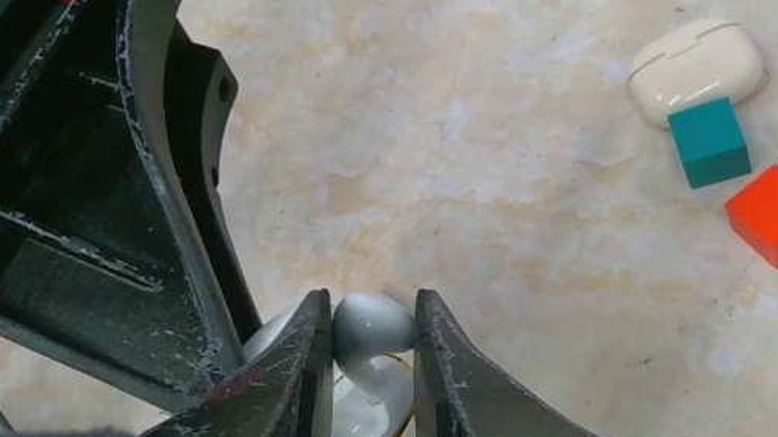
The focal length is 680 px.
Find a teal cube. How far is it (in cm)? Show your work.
Location: (710, 141)
Edges: (699, 104), (721, 179)
Apparent size = sqrt((721 - 699)**2 + (179 - 104)**2) = 78 px
Actual size ~ 3.3 cm
Distance from the camera = focal length * actual size / apparent size = 680 * 3.3 / 78 = 28.8 cm
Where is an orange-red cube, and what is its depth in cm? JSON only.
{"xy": [775, 214], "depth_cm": 25.0}
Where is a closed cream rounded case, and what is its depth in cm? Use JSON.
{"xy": [694, 69], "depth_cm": 29.3}
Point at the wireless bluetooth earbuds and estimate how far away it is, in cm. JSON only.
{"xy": [372, 323], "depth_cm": 13.8}
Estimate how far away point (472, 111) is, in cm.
37.4
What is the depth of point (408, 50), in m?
0.420
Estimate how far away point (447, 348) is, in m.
0.107
